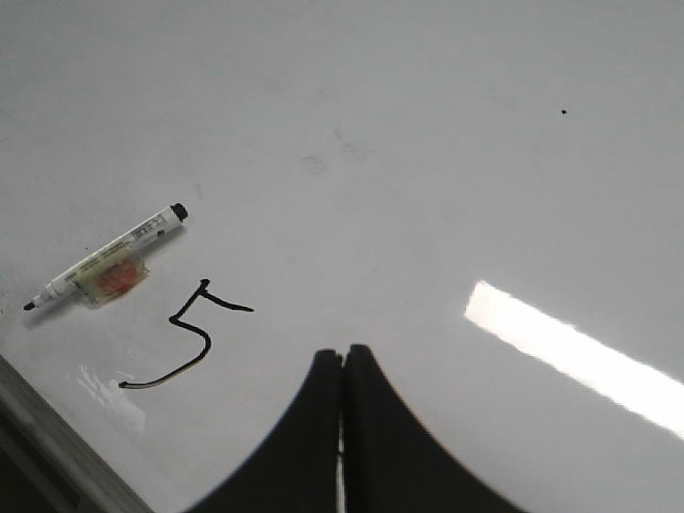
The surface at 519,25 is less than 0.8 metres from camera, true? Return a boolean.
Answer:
True
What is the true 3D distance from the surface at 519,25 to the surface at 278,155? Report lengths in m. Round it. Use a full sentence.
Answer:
From the surface at 519,25 to the surface at 278,155 it is 0.24 metres.
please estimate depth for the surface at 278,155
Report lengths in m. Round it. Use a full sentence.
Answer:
From where the picture was taken, the surface at 278,155 is about 0.44 metres away.
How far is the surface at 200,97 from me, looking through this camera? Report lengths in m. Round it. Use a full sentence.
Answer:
The estimated depth of the surface at 200,97 from the camera is 0.49 metres.
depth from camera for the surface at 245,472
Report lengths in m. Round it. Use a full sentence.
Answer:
The surface at 245,472 lies at roughly 0.07 metres from the camera.
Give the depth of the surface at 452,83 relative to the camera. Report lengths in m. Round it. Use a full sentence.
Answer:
Seen from the camera, the surface at 452,83 lies at a depth of 0.45 metres.
